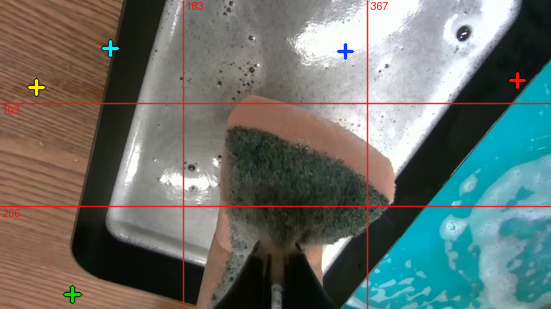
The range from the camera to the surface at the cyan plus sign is 164 mm.
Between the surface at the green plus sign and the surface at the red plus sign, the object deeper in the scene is the surface at the green plus sign.
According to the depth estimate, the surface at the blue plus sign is 159 mm from the camera.
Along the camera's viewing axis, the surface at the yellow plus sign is 172 mm out.
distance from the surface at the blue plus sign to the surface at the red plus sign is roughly 88 mm
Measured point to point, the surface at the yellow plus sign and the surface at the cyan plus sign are 57 mm apart.
